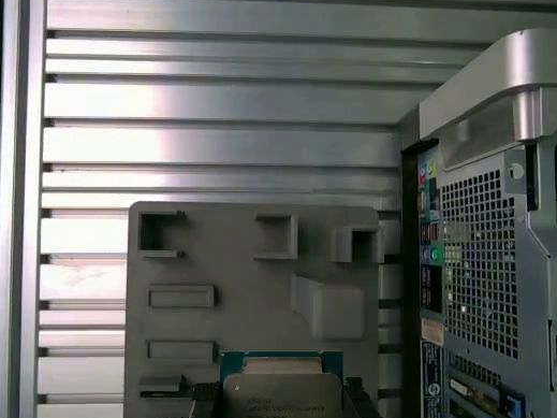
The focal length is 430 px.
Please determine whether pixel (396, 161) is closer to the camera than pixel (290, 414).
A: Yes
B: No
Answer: B
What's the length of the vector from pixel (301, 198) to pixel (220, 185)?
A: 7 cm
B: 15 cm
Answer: A
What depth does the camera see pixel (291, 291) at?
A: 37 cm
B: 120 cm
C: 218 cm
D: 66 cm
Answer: A
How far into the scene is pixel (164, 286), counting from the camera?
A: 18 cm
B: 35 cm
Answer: B
